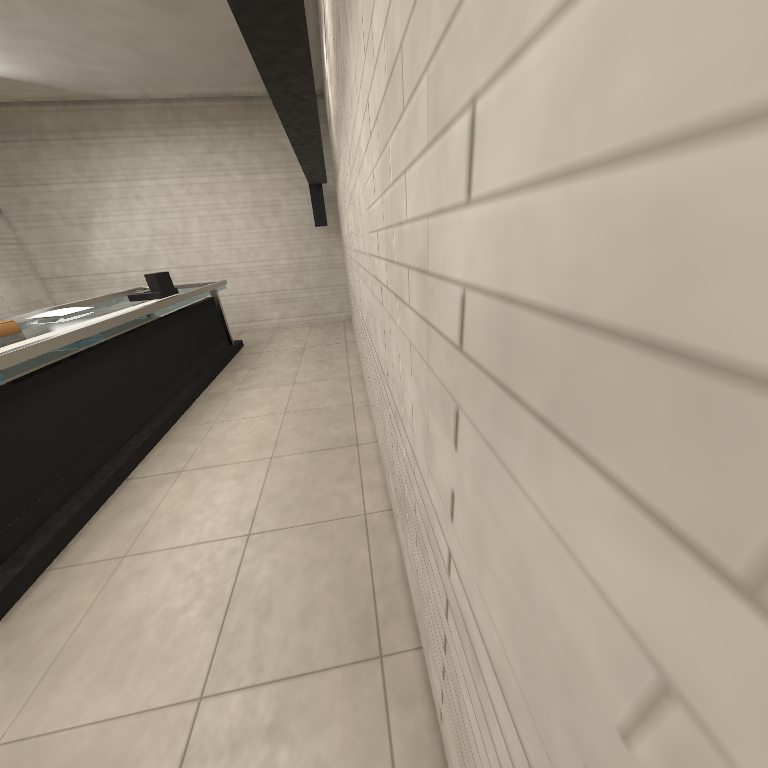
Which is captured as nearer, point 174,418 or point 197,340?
point 174,418

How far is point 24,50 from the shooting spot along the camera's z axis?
2794mm

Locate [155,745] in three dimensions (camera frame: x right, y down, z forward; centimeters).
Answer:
(-68.6, 108.5, 86.6)

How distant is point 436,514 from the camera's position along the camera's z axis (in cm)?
54.1

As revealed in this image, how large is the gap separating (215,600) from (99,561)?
709 millimetres

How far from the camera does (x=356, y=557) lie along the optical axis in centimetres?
133.8

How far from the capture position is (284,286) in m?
5.05

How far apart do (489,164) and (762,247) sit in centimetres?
18.5

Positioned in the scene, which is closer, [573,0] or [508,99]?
[573,0]

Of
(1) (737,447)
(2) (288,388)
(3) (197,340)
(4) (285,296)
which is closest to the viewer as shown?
(1) (737,447)

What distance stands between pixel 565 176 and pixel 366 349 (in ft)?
6.25

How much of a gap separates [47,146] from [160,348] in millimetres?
3962

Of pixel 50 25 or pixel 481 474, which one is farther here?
pixel 50 25

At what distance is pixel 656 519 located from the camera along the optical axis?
0.12 meters

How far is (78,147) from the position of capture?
12.821 feet

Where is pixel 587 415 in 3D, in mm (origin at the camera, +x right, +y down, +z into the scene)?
(109, 17, 155)

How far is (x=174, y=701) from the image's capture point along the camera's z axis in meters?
0.95

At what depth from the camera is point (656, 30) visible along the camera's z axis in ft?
0.34

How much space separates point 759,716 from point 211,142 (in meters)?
5.92

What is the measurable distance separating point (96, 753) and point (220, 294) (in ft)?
17.20

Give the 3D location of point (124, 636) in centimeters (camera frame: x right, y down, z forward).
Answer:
(-100.9, 98.2, 112.1)

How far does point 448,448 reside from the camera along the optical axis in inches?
16.21

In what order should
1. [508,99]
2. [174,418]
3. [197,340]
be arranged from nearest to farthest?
[508,99]
[174,418]
[197,340]
